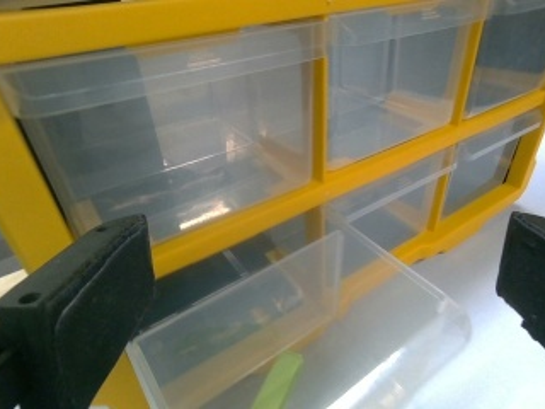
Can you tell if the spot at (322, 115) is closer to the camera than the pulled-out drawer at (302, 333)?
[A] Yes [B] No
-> [A] Yes
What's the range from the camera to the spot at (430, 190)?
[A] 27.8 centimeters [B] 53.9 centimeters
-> [A] 27.8 centimeters
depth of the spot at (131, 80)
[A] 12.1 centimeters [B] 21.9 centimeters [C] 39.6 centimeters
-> [A] 12.1 centimeters
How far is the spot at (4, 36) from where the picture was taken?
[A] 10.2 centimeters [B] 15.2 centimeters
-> [A] 10.2 centimeters
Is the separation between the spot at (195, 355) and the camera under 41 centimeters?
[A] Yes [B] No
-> [A] Yes
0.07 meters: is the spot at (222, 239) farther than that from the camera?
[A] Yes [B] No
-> [A] Yes
